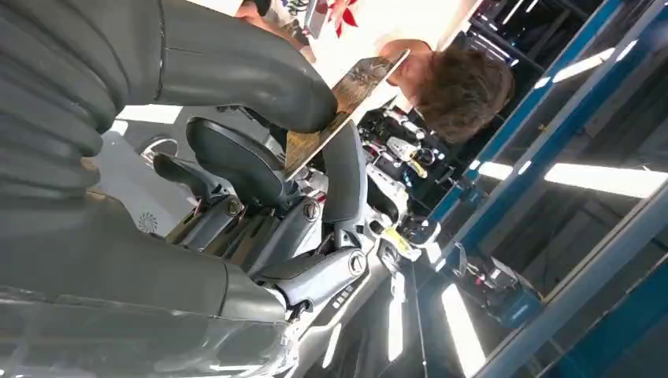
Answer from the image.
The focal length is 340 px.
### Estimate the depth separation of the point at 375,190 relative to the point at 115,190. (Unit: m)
0.58 m.

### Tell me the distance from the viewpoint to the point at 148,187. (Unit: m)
1.47 m.

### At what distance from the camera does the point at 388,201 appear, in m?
2.02 m.

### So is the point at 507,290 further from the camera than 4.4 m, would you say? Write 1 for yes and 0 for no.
0

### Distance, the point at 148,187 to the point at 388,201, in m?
1.26 m.

